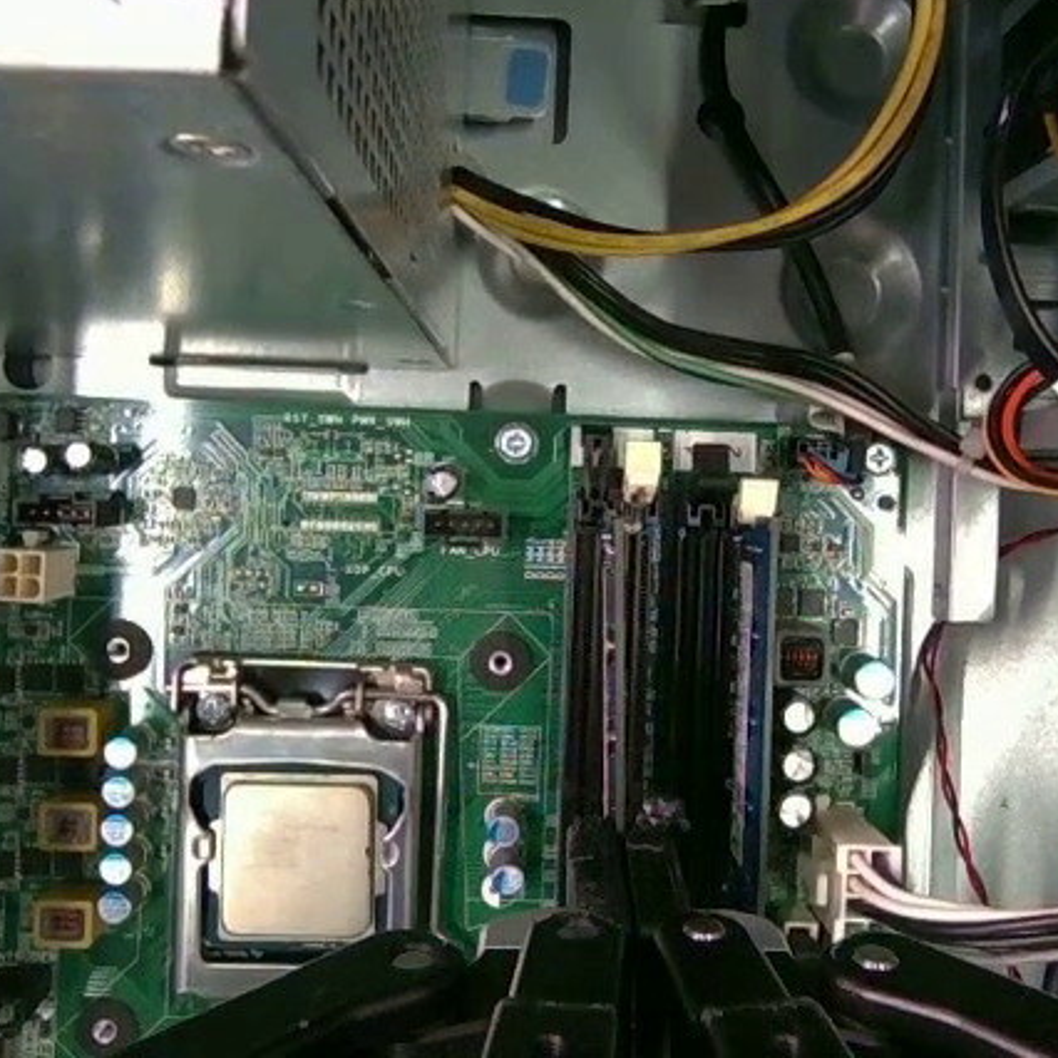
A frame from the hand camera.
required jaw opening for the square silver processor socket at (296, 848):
3.0 cm
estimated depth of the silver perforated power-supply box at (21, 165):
7.3 cm
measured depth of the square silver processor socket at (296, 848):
18.8 cm
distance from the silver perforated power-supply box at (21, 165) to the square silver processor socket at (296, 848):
15.0 cm
